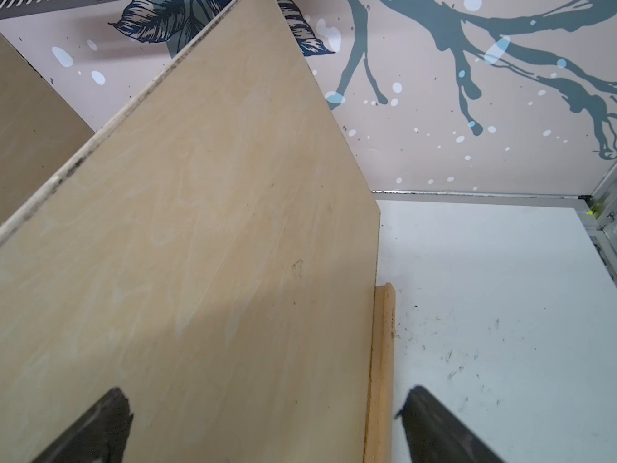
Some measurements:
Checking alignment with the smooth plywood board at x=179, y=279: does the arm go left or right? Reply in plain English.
To center on the smooth plywood board at x=179, y=279, the arm must translate left.
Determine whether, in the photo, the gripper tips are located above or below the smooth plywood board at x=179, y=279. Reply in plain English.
In the photo, the gripper tips are below the smooth plywood board at x=179, y=279.
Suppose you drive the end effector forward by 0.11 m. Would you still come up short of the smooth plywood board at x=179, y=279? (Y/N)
N
